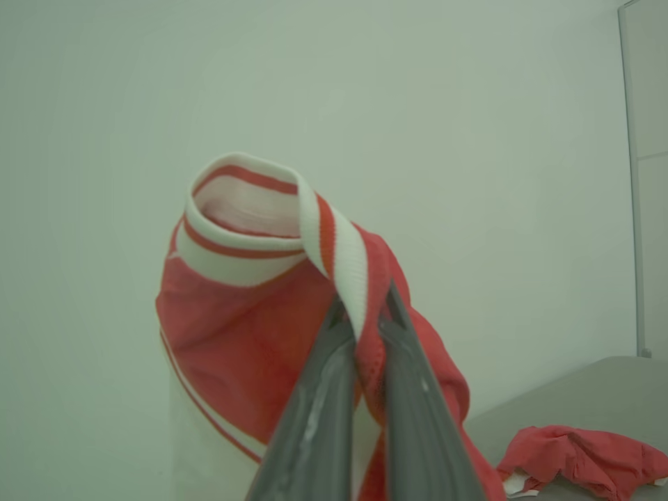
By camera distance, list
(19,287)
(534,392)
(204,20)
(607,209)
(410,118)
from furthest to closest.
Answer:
(607,209), (534,392), (410,118), (204,20), (19,287)

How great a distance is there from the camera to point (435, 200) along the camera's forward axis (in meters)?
0.719

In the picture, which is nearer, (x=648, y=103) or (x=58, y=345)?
(x=58, y=345)

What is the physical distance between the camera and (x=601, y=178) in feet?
3.228

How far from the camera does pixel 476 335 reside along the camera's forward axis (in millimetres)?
784

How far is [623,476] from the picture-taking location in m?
0.425

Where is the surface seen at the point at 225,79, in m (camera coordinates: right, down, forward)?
(-0.168, -0.266, 0.546)

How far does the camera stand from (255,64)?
0.564 meters

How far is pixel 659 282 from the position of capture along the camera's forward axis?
0.996 m

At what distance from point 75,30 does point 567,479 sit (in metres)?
0.974

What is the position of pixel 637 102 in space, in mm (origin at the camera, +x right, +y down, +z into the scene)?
(966, -476, 972)

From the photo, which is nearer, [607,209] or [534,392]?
[534,392]

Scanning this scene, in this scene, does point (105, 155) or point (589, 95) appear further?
point (589, 95)

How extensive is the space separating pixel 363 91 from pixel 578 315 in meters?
0.917

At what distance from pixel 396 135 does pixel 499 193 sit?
1.056 ft

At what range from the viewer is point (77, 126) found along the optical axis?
46.6 cm

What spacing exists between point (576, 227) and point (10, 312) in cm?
127.5

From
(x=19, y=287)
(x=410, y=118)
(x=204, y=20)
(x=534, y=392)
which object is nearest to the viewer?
(x=19, y=287)

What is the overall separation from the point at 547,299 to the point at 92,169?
104.5 cm

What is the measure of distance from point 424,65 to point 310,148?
324mm

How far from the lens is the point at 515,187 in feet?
2.727

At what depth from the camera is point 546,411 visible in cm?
72.5

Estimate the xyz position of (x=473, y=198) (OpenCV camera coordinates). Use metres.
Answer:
(0.328, -0.122, 0.765)
